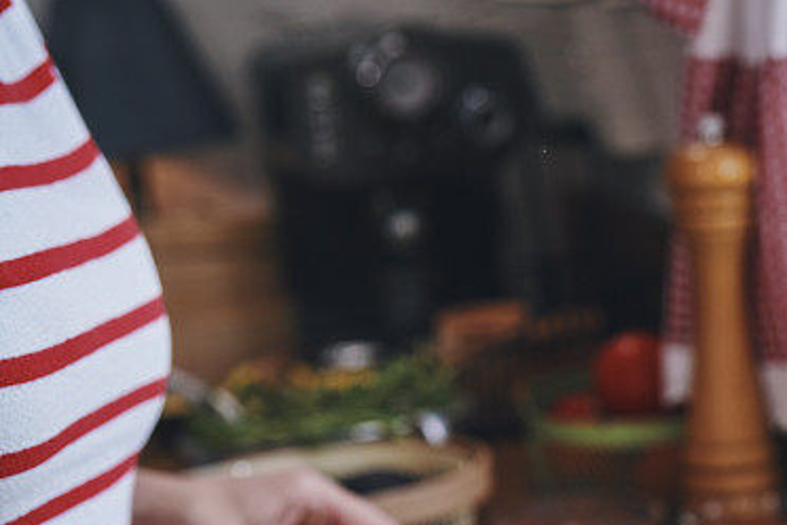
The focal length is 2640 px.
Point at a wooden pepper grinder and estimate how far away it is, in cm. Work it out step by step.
Location: (722, 335)
Opposite edges: (709, 115), (730, 517)
Size in pixels = √((730 − 709)² + (517 − 115)²) = 403 px
True size ≈ 32.1 cm
Depth = focal length × true size / size in pixels = 2640 × 32.1 / 403 = 210.3 cm
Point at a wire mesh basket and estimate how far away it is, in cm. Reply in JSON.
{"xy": [377, 479], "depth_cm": 198.5}
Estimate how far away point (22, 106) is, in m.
1.37
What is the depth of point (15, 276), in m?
1.33
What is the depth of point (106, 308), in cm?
138.0
